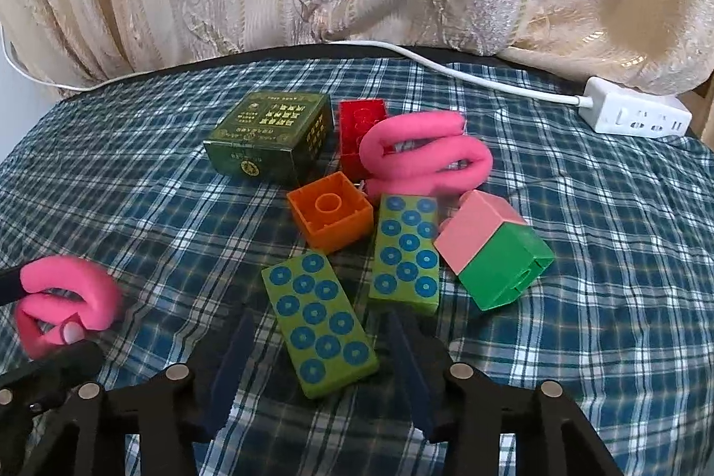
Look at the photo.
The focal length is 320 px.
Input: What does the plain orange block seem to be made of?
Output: It seems to be made of plastic.
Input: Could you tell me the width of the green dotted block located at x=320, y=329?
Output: 0.030 meters
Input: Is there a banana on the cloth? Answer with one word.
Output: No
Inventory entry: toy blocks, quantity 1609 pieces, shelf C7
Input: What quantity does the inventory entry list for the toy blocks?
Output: The entry lists 1609 pieces.
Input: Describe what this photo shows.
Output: Several colourful blocks, a dark green box and a bent pink foam-like piece sit on a surface covered with a plaid cloth. A white power strip with a cable lies near the back, in front of a pale curtain. Black gripper parts reach in from the bottom and left edges, and there is another pink piece at the left.
